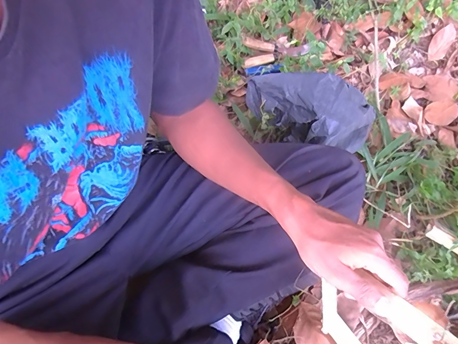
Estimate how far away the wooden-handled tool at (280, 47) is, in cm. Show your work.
Edges: (242, 42), (308, 50)
Physical size across the view ≈ 18.2 cm
Apparent size = √((308 − 242)² + (50 − 42)²) = 66 px
Focal length ≈ 320 px
Depth = focal length × physical size ÷ apparent size = 320 × 18.2 ÷ 66 = 88.2 cm
